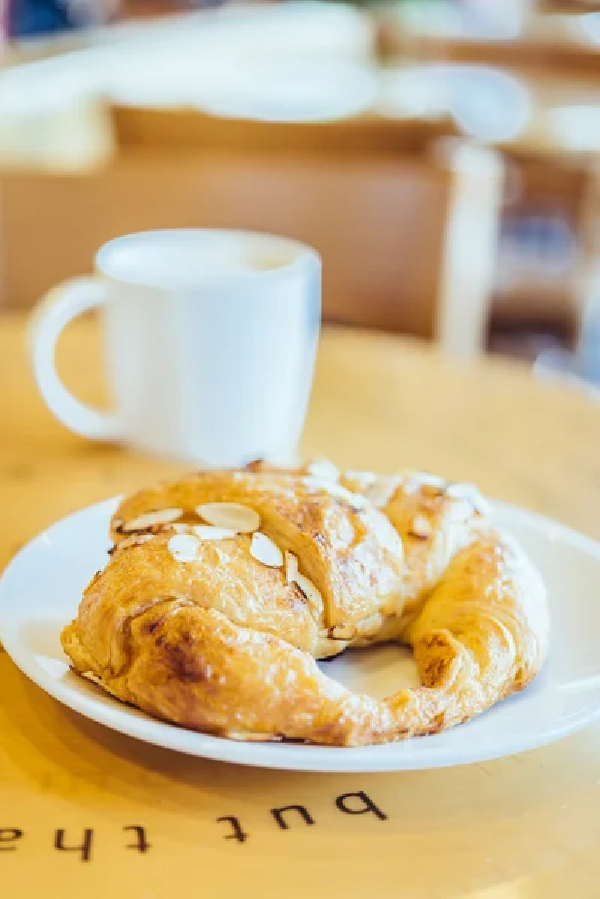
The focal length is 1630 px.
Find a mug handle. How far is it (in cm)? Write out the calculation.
Position in the image: (45, 355)
Edges: (59, 285), (77, 433)
Span in the image = √((77 − 59)² + (433 − 285)²) = 149 px
Actual span ≈ 6.3 cm
Distance from the camera = focal length × actual span ÷ span in the image = 1630 × 6.3 ÷ 149 = 68.9 cm
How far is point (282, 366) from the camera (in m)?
0.682
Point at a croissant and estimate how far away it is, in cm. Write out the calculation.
Position in the image: (309, 598)
Edges: (80, 607), (543, 603)
Span in the image = √((543 − 80)² + (607 − 603)²) = 463 px
Actual span ≈ 13.9 cm
Distance from the camera = focal length × actual span ÷ span in the image = 1630 × 13.9 ÷ 463 = 48.9 cm
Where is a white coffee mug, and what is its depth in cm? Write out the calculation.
Position in the image: (192, 343)
Edges: (33, 349), (315, 340)
Span in the image = √((315 − 33)² + (349 − 340)²) = 282 px
Actual span ≈ 11.8 cm
Distance from the camera = focal length × actual span ÷ span in the image = 1630 × 11.8 ÷ 282 = 68.2 cm
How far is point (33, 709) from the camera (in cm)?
49.9
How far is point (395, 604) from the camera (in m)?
0.506
